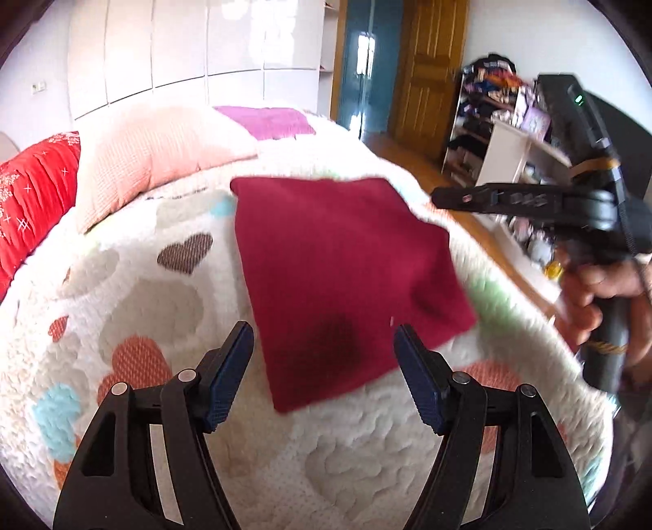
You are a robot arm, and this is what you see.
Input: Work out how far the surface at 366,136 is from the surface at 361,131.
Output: 146 millimeters
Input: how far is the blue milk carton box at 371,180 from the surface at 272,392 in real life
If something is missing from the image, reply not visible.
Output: not visible
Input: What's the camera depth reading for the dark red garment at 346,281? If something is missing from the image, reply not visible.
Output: 200 millimeters
